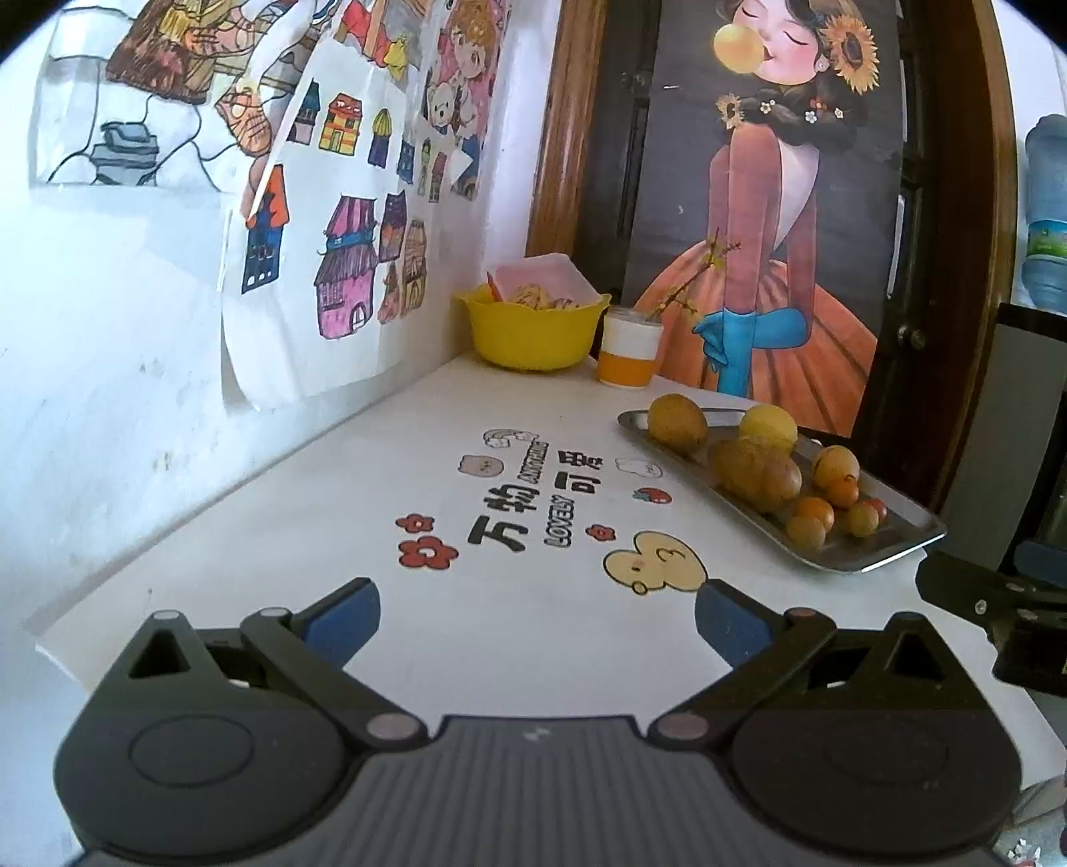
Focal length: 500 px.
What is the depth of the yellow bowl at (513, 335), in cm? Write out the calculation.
Actual size ≈ 16.7 cm
Edges: (471, 325), (594, 335)
Apparent size = √((594 - 471)² + (335 - 325)²) = 123 px
Depth = focal length · actual size / apparent size = 500 · 16.7 / 123 = 67.9 cm
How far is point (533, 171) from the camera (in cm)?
70.6
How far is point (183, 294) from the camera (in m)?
0.198
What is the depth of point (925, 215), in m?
0.775
